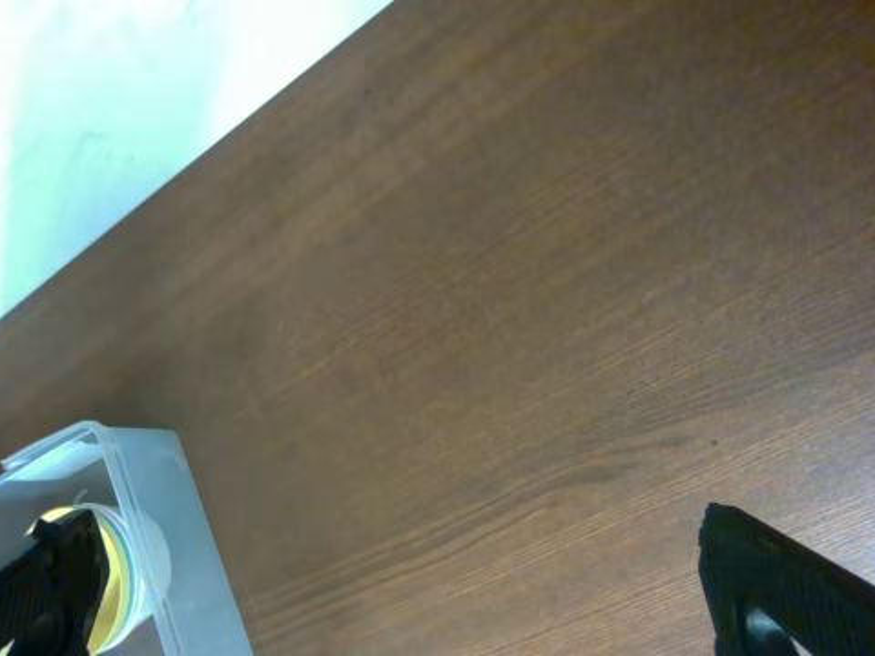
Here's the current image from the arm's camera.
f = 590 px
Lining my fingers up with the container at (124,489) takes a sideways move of 195 millimetres to the left.
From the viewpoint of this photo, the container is 431 millimetres away.
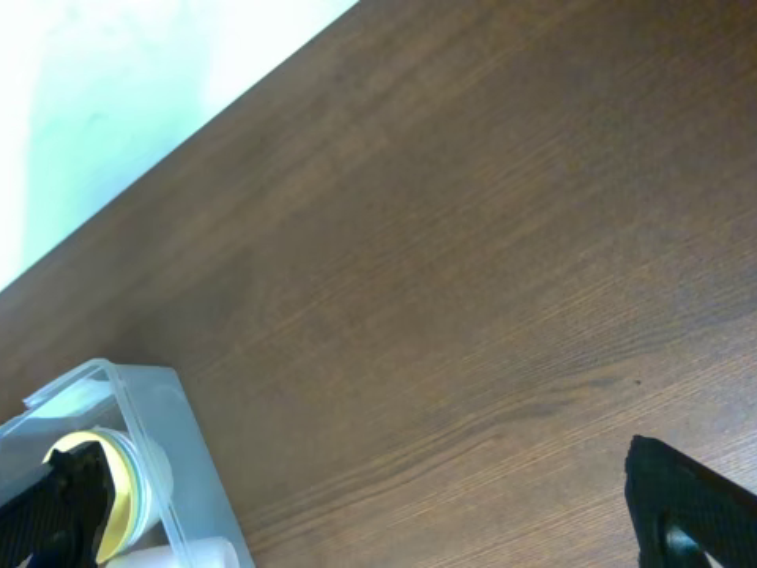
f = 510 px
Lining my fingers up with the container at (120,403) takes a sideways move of 205 millimetres to the left.
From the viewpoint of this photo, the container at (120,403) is 438 millimetres away.
